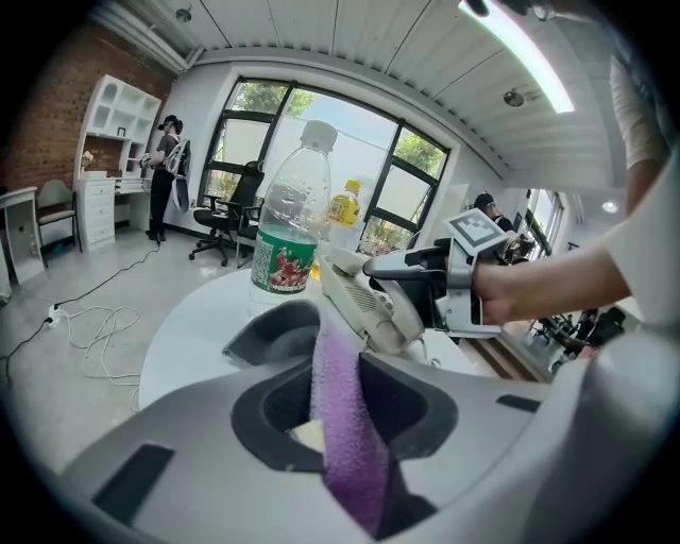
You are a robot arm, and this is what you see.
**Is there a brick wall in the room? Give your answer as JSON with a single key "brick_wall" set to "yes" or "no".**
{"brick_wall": "yes"}

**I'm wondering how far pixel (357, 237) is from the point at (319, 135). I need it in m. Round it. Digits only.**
1.85

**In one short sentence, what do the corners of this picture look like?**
The corners are dark, as with a fisheye lens.

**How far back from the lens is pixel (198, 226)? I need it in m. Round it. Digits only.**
1.82

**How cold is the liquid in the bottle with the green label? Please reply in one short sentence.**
I can't tell its temperature from a photo.

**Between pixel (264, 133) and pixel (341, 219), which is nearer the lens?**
pixel (341, 219)

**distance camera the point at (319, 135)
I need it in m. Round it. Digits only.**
0.12

